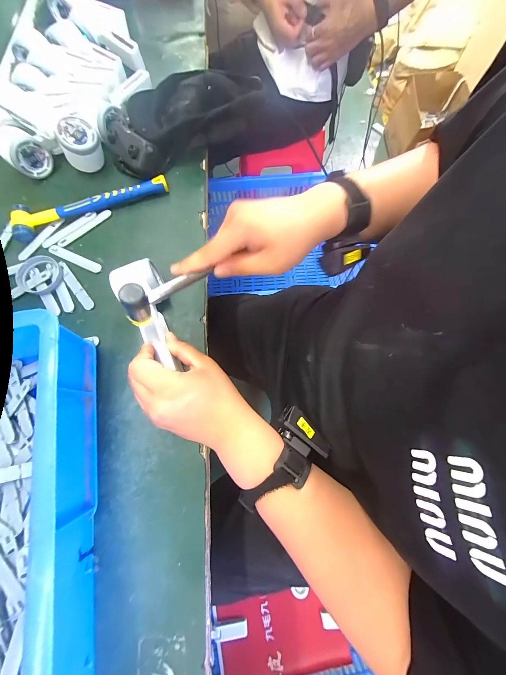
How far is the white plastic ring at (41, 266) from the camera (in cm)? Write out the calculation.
Edges: (14, 275), (63, 275)
True span: about 7.2 cm
Apparent span = 63 - 14 = 49 px
Focal length: about 250 px
Distance = focal length * true span / apparent span = 250 * 7.2 / 49 = 36.7 cm
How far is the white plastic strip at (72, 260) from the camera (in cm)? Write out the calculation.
Edges: (49, 247), (101, 271)
True span: about 8.6 cm
Apparent span = sqrt((101 - 49)^2 + (271 - 247)^2) = 57 px
Distance = focal length * true span / apparent span = 250 * 8.6 / 57 = 37.7 cm
